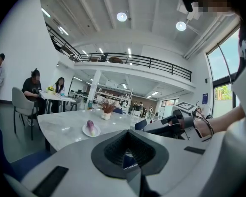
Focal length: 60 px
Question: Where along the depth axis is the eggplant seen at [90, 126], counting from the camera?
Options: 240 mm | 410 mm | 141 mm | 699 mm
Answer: 410 mm

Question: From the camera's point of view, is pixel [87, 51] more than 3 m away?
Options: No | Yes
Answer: Yes

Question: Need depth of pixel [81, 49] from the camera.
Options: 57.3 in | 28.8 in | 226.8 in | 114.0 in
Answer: 226.8 in

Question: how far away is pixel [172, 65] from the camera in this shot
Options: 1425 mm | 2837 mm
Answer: 2837 mm

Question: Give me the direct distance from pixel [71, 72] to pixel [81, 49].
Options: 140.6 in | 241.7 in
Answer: 140.6 in

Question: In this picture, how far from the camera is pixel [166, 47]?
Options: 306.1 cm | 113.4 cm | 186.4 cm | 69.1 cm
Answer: 306.1 cm

